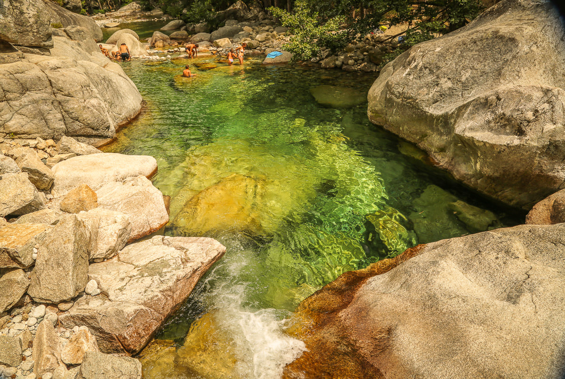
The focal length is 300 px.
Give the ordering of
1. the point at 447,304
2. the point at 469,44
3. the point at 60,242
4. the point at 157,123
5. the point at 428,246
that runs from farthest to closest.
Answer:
the point at 157,123 → the point at 469,44 → the point at 428,246 → the point at 60,242 → the point at 447,304

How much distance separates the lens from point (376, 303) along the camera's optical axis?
4180 mm

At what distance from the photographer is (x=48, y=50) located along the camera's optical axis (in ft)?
31.9

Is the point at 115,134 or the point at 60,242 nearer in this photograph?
the point at 60,242

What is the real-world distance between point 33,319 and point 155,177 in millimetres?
4739

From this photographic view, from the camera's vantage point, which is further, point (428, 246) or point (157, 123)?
point (157, 123)

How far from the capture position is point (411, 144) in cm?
958

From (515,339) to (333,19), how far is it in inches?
676

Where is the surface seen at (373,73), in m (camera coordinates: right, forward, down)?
(5.15, 16.98, -6.59)

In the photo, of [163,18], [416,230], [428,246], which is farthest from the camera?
[163,18]

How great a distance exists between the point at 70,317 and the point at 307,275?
3628mm

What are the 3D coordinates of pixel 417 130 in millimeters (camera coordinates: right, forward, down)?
(4092, 9070, -1778)

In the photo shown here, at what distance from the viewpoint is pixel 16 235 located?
4.33 metres

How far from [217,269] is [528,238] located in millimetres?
4891

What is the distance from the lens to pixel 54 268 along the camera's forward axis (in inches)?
165

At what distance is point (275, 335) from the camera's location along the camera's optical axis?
4.39m

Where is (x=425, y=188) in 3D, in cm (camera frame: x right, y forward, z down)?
(368, 768, -2)

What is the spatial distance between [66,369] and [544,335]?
532 centimetres

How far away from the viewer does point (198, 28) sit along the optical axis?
3009 cm

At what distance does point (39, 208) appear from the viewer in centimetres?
552

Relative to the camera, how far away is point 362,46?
61.8 feet

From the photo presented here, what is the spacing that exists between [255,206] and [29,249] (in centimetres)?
416

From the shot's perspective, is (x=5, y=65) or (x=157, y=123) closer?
(x=5, y=65)
